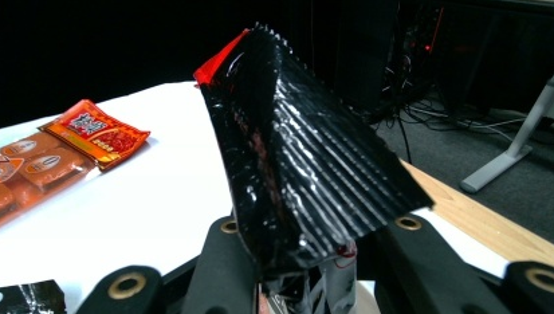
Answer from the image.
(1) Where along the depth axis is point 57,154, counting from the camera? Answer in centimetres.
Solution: That's 38.9 centimetres.
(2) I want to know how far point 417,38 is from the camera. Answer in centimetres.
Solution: Close to 172.6 centimetres.
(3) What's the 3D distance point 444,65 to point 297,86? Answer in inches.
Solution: I get 80.4 inches.
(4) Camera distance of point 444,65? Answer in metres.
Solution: The camera is 1.758 metres from point 444,65.
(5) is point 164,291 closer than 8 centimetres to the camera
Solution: yes
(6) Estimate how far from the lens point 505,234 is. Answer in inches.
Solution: 12.0 inches from the camera.
